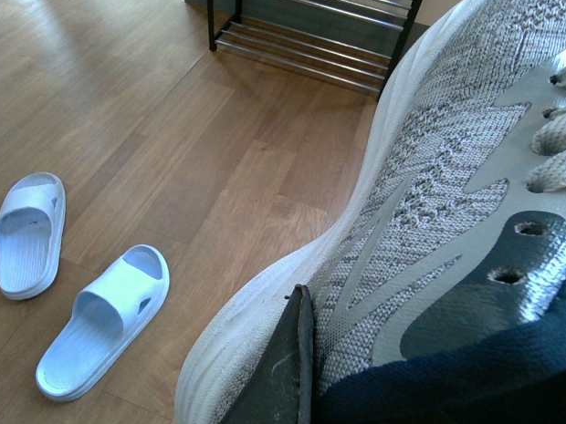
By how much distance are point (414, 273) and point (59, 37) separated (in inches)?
47.96

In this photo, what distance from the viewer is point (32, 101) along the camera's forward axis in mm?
818

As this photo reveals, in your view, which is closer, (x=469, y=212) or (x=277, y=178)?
(x=469, y=212)

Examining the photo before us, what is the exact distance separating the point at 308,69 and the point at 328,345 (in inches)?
40.94

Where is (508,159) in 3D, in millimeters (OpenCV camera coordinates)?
(52, -12, 84)

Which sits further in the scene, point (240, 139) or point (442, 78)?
point (240, 139)

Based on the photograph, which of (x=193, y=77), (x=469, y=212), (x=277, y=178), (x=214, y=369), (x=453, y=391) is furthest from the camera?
(x=193, y=77)

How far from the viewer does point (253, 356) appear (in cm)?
10.3

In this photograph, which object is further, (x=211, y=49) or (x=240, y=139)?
(x=211, y=49)

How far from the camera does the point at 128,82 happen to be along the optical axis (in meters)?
0.899

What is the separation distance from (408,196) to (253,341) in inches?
2.37

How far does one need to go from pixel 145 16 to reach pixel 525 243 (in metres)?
1.293

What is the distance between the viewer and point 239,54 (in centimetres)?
103.7

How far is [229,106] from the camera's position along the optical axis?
88.5cm

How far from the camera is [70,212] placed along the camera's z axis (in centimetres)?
65.5

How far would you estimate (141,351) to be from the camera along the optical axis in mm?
526

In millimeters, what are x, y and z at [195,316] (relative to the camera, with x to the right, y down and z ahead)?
(-137, 165, 567)

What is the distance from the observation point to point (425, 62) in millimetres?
154

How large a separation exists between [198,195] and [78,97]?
0.416 m

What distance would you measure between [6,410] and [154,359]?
187 millimetres

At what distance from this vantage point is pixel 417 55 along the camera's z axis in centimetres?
16.7

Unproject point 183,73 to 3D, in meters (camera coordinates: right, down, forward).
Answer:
(-0.258, -0.361, 0.950)

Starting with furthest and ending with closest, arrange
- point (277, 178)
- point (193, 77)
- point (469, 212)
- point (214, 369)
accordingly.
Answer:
point (193, 77), point (277, 178), point (214, 369), point (469, 212)
